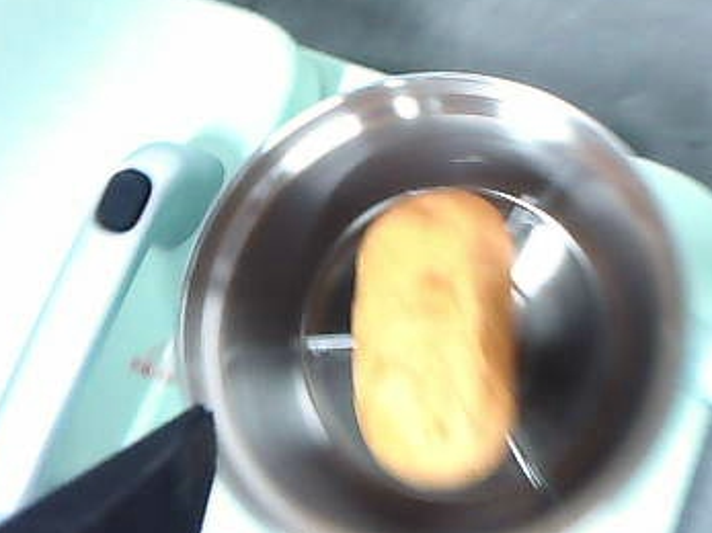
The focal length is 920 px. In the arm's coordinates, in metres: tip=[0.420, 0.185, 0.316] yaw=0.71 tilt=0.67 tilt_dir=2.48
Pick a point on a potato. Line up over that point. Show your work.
Potato: pixel (431, 306)
Where the gripper would land: (564, 462)
Offset right in the picture ≈ -0.037 m
Offset up in the picture ≈ 0.043 m
Picture right, in the arm's axes = (cos(yaw), sin(yaw)) = (cos(0.71), sin(0.71)) = (0.758, 0.652)
Picture up, in the arm's axes = (-sin(yaw), cos(yaw)) = (-0.652, 0.758)
Move = offset right × picture right + offset up × picture up = -0.037 × (0.758, 0.652) + 0.043 × (-0.652, 0.758) = (-0.056, 0.008) m
New position = tip + move = (0.420, 0.185) + (-0.056, 0.008) = (0.364, 0.193) m
Distance to move = √((-0.056)² + 0.008²) = 0.057 m
Lined up before moving (within 0.02 m)? 0.057 ≥ 0.02, so no
